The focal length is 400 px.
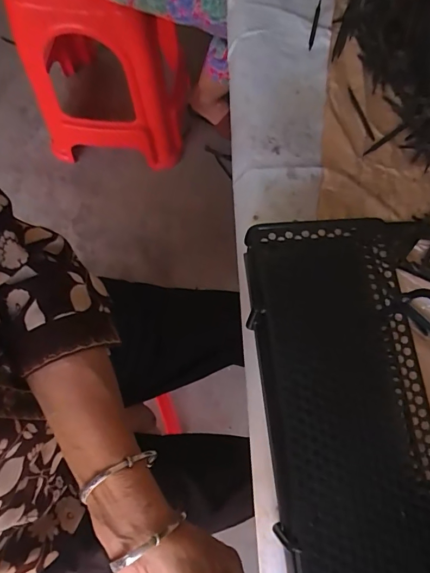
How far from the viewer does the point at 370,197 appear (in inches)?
21.19

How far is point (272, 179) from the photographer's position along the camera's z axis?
54.7 cm

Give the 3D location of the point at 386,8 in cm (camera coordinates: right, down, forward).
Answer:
(23.9, -38.0, 60.4)

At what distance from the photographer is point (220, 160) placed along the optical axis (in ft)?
4.23

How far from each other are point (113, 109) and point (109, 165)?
0.36m

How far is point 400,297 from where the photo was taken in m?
0.41

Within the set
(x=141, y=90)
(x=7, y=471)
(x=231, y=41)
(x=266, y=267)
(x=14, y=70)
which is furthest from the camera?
(x=14, y=70)

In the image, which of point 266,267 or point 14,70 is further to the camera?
point 14,70

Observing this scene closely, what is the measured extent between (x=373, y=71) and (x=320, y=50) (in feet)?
0.27

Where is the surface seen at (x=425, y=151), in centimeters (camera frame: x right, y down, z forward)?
(28.3, -17.8, 56.1)

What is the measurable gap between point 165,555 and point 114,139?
1113mm

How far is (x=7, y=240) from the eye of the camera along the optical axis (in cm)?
30.4

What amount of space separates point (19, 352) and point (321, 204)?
15.65 inches

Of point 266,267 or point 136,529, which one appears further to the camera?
point 266,267

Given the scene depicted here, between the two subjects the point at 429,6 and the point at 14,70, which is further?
the point at 14,70

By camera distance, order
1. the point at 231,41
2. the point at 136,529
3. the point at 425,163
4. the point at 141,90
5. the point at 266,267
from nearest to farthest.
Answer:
the point at 136,529
the point at 266,267
the point at 425,163
the point at 231,41
the point at 141,90

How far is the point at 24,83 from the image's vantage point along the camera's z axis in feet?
4.76

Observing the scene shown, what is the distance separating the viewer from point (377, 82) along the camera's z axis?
0.60 metres

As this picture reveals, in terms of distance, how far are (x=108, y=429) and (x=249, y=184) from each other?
37.2 cm

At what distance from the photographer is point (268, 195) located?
0.53 meters

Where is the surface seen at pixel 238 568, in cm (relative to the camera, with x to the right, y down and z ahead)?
(1.7, 21.4, 28.2)

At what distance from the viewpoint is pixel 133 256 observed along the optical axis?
47.62 inches

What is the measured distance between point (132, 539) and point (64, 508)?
7.44 inches
